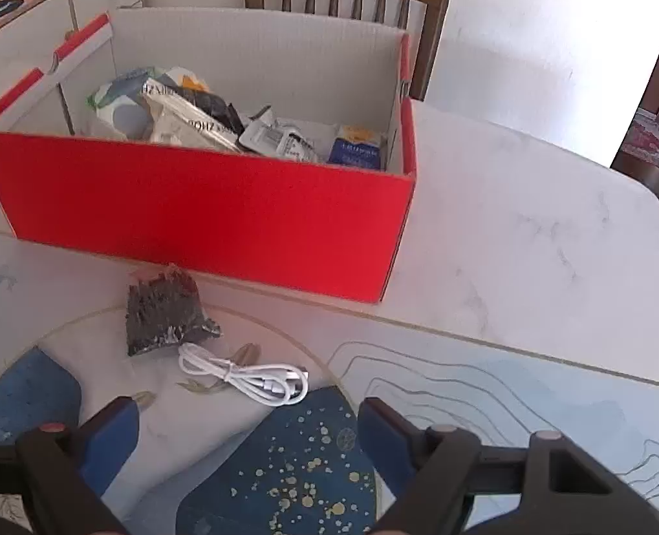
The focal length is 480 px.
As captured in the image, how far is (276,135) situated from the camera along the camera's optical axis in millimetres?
341

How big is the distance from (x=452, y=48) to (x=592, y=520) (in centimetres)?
116.2

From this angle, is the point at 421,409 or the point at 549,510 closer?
the point at 549,510

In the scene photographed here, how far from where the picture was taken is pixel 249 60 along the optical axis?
40.4cm

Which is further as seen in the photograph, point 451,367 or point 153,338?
point 451,367

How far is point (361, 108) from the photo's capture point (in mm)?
429

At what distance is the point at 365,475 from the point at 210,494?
8.3 cm

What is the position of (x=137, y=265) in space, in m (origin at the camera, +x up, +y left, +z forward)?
(0.002, 0.133, 0.316)

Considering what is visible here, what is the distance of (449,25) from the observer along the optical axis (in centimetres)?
100.0

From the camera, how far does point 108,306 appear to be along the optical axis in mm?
291

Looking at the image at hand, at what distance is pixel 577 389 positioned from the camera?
0.961 feet

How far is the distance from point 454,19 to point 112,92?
0.91m

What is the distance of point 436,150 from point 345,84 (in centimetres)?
10.6

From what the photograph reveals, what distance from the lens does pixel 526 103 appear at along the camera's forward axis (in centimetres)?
109.7

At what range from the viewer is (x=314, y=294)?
1.043ft

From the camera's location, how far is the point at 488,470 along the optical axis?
0.273 ft

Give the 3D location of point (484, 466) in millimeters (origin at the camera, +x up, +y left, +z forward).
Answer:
(-37, -31, 84)

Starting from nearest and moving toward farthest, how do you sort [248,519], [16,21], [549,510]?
1. [549,510]
2. [248,519]
3. [16,21]

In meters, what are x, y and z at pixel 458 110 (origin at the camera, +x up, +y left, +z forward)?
(0.400, -0.338, 1.159)

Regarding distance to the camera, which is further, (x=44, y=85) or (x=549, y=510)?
(x=44, y=85)

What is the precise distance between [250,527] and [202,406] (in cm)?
7.5

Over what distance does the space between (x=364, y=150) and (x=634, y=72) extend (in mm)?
1004

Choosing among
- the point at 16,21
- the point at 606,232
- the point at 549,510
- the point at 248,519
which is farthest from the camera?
the point at 16,21
